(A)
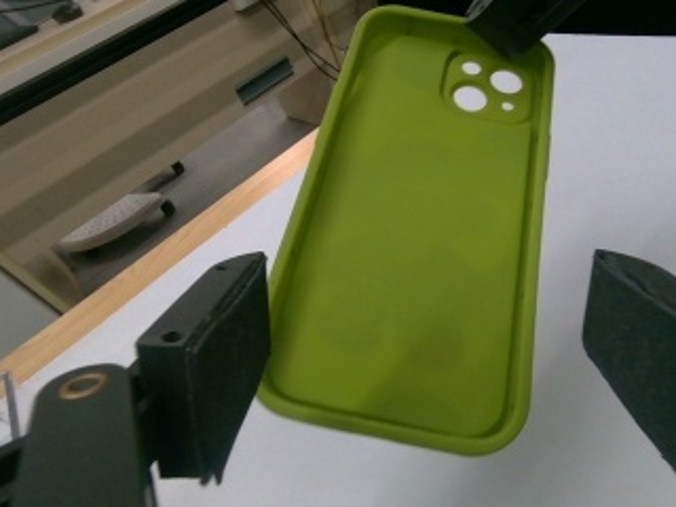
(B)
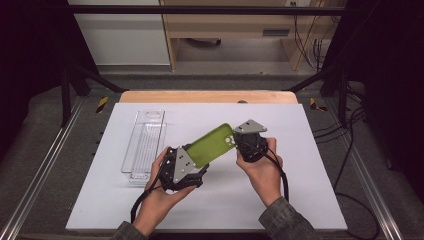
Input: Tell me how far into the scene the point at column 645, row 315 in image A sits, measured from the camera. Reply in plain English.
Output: Maybe 75 mm.
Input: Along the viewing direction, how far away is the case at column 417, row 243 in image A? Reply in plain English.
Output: The case at column 417, row 243 in image A sits about 143 mm away.
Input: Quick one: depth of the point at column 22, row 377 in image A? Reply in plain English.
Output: It's 436 mm away.
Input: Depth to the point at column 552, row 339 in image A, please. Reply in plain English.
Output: Somewhere near 237 mm.
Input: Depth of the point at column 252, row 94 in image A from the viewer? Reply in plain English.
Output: I'd estimate 1521 mm.
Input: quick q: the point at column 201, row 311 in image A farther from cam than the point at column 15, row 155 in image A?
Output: No
